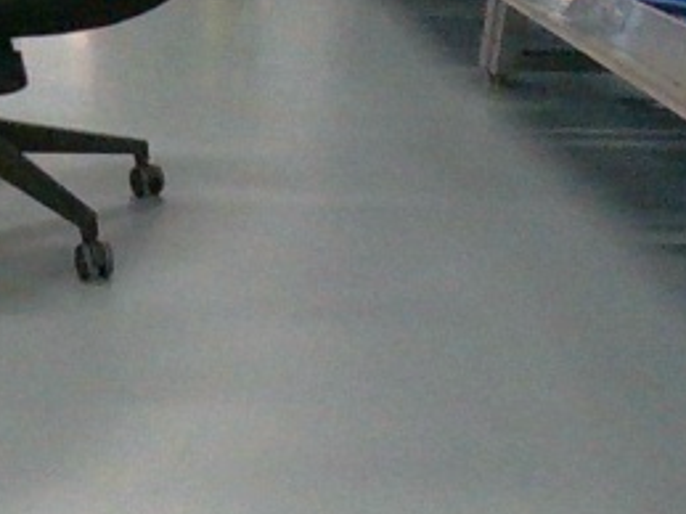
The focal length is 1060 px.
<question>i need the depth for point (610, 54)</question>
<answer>1.76m</answer>
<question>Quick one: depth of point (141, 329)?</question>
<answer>1.45m</answer>
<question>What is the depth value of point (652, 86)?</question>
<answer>1.61m</answer>
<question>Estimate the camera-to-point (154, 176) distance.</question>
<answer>1.93m</answer>
